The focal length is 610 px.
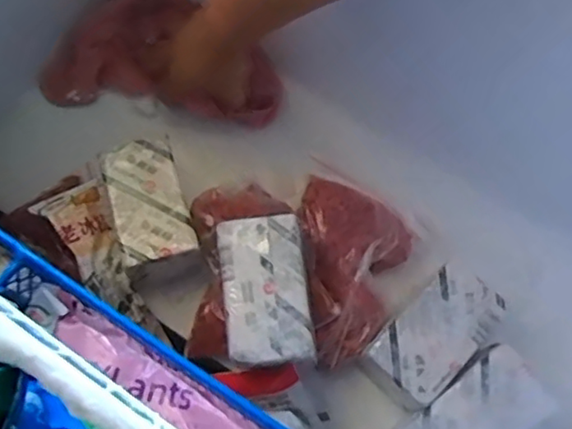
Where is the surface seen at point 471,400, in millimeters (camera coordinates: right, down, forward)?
(151, 152, 504)

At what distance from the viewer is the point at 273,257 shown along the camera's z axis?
0.499 meters

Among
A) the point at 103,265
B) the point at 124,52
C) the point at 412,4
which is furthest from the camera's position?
the point at 124,52

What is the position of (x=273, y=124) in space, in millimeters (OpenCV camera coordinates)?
(-13, -94, 636)

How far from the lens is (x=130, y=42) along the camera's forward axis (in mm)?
655

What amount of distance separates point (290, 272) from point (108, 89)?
30.3cm

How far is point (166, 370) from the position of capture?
362mm

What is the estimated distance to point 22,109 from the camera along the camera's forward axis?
621 mm

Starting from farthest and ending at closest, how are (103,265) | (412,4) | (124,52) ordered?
(124,52) > (412,4) > (103,265)

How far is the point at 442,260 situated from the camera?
2.009 feet

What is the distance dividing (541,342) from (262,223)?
0.292 meters

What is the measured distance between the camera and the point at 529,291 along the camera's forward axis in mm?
599

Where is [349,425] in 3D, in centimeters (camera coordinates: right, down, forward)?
(5.7, 18.8, 54.7)

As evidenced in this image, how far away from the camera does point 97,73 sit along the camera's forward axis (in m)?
0.657

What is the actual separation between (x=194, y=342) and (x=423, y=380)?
203mm

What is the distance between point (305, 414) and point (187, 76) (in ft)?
1.044

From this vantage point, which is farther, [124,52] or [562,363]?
[124,52]

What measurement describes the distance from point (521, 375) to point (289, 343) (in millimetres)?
197

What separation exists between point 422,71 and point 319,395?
1.084 feet

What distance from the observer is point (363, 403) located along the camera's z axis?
1.805ft

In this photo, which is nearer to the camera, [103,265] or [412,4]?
[103,265]

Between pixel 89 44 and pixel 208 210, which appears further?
pixel 89 44

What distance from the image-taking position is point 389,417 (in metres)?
0.553
